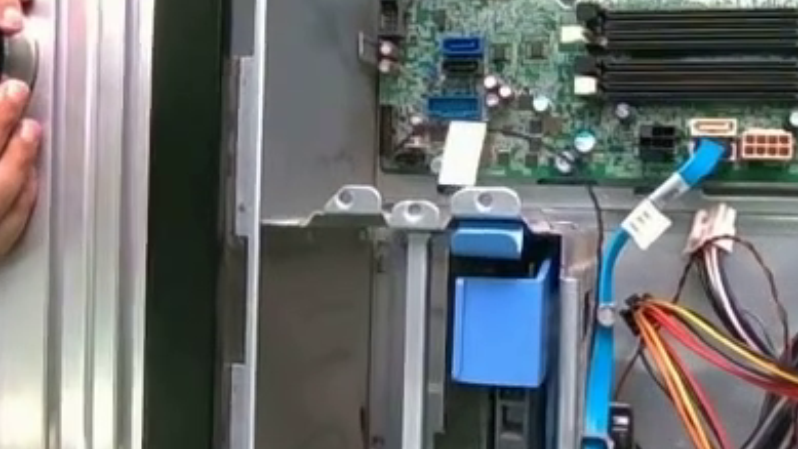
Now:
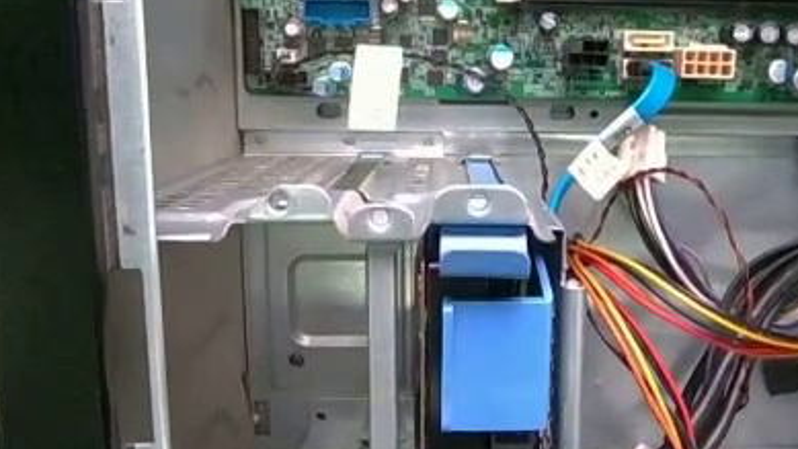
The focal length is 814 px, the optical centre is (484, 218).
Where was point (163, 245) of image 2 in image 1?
[265, 227]
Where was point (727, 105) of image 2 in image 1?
[793, 186]
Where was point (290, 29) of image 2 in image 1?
[415, 120]
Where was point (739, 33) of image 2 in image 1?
[796, 119]
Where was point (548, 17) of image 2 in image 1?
[622, 107]
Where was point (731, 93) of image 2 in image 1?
[795, 174]
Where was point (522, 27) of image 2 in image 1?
[604, 118]
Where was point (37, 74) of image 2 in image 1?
[195, 101]
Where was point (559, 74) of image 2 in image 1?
[636, 158]
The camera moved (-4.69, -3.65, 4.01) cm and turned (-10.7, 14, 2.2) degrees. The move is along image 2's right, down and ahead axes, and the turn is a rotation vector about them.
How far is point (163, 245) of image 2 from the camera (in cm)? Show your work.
In image 1: (265, 227)
Lens distortion: small
Corrected for the turn = (265, 227) rotated by (10.7, -14, -2.2) degrees = (23, 79)
Disparity in y = 79 − 245 = -166 px
Pixels from centre = 79 − 218 = -139 px
Depth = (focal length × move down − pixels from centre × move ahead) / disparity = (814 × (-3.65) − (-139) × 4.01) / (-166) = (-2971.1 − (-557.39)) / (-166) = -2413.71 / (-166) = 14.5 cm
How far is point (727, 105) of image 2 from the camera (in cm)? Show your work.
In image 1: (793, 186)
Lens distortion: small
Corrected for the turn = (793, 186) rotated by (10.7, -14, -2.2) degrees = (581, 29)
Disparity in x = 581 − 727 = -146 px
Pixels from centre = 581 − 484 = 97 px
Depth = (focal length × move right − pixels from centre × move ahead) / disparity = (814 × (-4.69) − 97 × 4.01) / (-146) = (-3817.66 − 388.97) / (-146) = -4206.63 / (-146) = 28.8 cm
